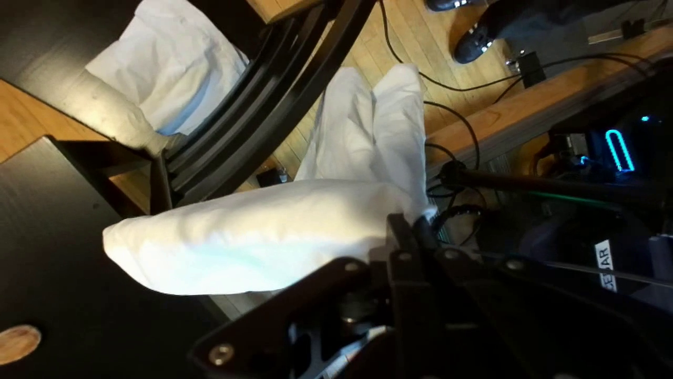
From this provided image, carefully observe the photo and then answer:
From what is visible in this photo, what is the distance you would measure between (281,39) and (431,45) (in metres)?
1.046

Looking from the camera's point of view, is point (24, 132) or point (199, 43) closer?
point (199, 43)

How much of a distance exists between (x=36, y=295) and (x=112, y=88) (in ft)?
1.444

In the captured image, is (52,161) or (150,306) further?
(150,306)

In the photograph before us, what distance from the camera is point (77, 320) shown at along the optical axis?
595 mm

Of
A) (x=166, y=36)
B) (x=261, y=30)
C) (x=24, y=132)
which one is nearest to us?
(x=166, y=36)

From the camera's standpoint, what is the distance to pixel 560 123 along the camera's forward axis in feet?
2.561

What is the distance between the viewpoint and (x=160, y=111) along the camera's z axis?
31.22 inches

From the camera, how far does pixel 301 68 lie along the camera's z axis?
0.547m

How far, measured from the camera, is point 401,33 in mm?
1497

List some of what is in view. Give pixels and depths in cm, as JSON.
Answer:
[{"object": "chair", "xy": [294, 106], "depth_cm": 42.3}]

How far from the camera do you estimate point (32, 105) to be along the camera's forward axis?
3.818ft

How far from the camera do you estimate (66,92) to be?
2.587 ft

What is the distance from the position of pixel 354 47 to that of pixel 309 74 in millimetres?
1093

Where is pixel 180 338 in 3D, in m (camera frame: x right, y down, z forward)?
(-0.265, 0.242, 0.641)

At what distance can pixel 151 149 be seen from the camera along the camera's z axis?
0.851m

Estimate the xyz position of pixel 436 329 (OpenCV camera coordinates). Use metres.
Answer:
(0.022, 0.031, 0.087)

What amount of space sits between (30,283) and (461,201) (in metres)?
0.705
